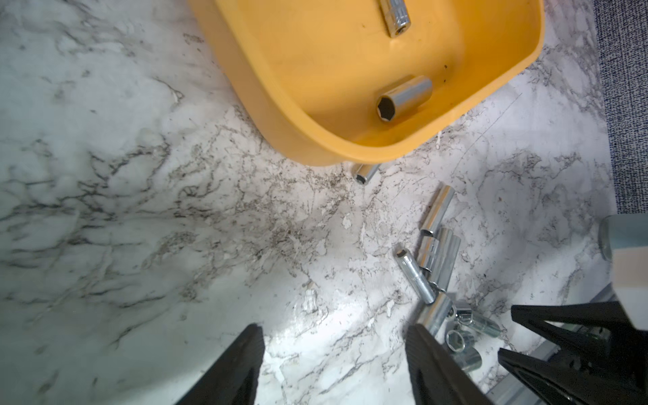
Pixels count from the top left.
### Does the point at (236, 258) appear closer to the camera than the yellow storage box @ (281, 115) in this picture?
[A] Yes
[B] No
B

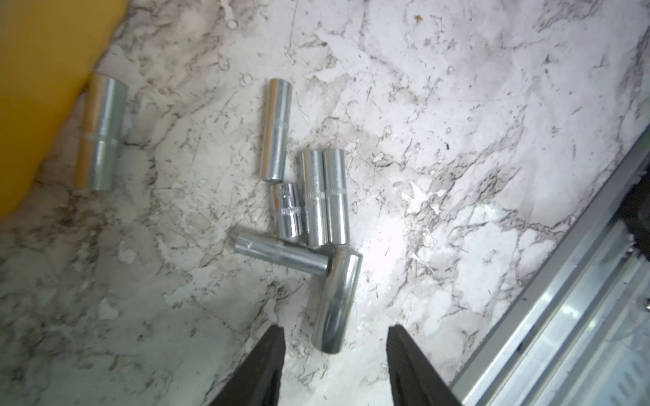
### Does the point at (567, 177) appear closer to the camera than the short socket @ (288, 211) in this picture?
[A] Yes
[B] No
B

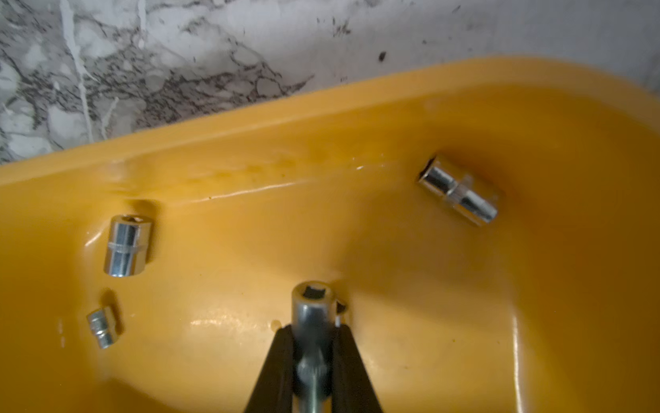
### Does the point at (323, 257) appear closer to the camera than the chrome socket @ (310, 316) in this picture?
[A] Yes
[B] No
B

